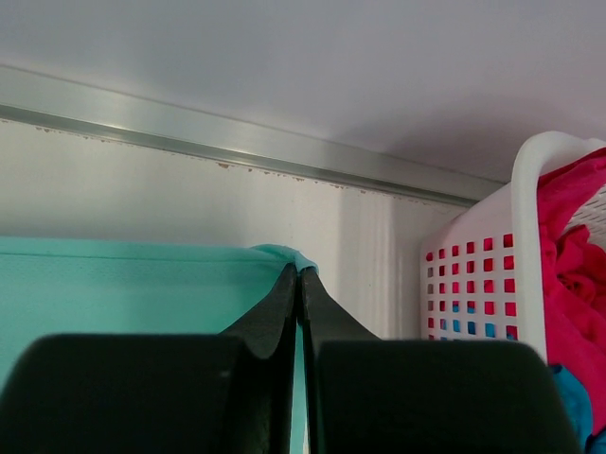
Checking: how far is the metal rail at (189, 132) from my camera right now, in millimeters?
About 214 mm.
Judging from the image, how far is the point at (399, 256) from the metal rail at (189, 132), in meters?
About 0.157 m.
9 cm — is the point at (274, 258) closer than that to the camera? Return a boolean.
False
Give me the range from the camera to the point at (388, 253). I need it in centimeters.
About 25.2 cm.
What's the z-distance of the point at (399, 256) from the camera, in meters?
About 0.255 m.
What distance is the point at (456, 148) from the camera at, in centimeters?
About 26.1 cm.
